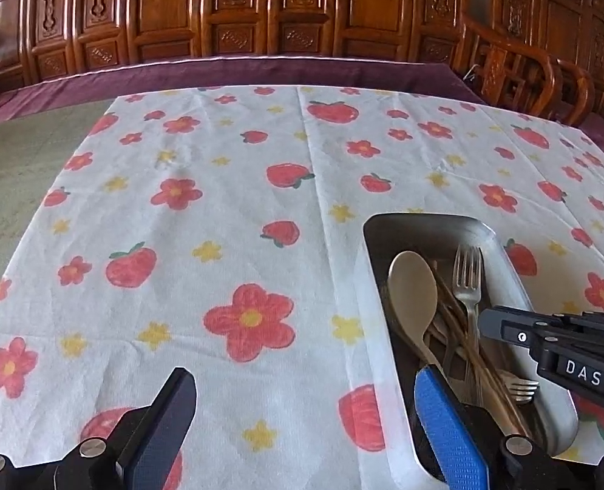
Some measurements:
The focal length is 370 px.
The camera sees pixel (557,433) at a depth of 0.183 metres.
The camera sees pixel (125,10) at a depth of 0.998 metres.
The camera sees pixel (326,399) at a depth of 0.238 metres.
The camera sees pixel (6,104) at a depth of 0.927 metres.
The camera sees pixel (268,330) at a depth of 0.275 metres.
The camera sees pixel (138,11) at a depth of 1.011 metres.
